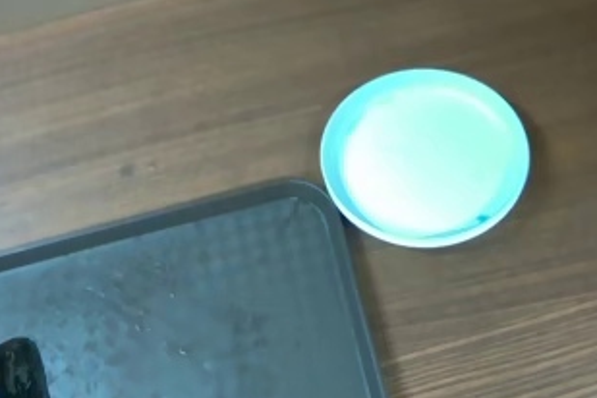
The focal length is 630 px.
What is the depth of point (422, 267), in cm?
53.2
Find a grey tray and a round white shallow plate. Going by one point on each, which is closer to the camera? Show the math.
Grey tray: pixel (186, 308), depth ≈ 53.3 cm
Round white shallow plate: pixel (422, 140), depth ≈ 59.6 cm
Depths: 53.3 < 59.6
Answer: grey tray
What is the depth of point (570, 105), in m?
0.610
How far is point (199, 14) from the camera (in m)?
0.742
